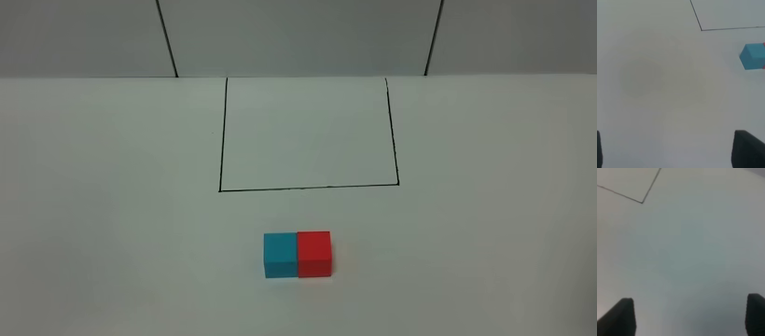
Q: if the hand moves 21cm straight ahead, does it still fall short of the cyan-blue cube at [755, 55]
A: yep
Q: How far do I need to slide sideways to line up with the cyan-blue cube at [755, 55]?
A: 18.7cm right, approximately.
